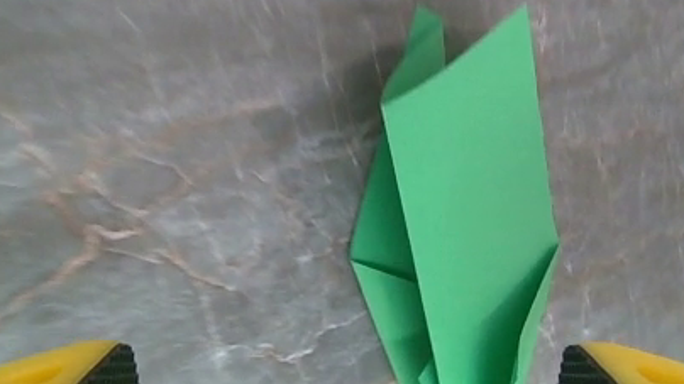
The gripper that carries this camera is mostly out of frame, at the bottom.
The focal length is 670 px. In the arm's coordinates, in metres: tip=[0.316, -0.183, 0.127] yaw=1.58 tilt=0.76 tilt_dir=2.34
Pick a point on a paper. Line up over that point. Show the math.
Paper: pixel (469, 259)
Where the gripper would land: (126, 266)
Gap right in the image ≈ 0.107 m
Gap up in the image ≈ -0.005 m
Image right, in the arm's axes = (cos(yaw), sin(yaw)) = (cos(1.58), sin(1.58)) = (-0.009, 1.000)
Image up, in the arm's axes = (-sin(yaw), cos(yaw)) = (-1.000, -0.009)
Move = gap right · image right + gap up · image up = 0.107 · (-0.009, 1.000) + (-0.005) · (-1.000, -0.009) = (0.004, 0.107) m
Goal = tip + move = (0.316, -0.183) + (0.004, 0.107) = (0.320, -0.076) m
Length of the move = √(0.004² + 0.107²) = 0.107 m
Lined up to begin with (within 0.02 m)? 0.107 ≥ 0.02, so no
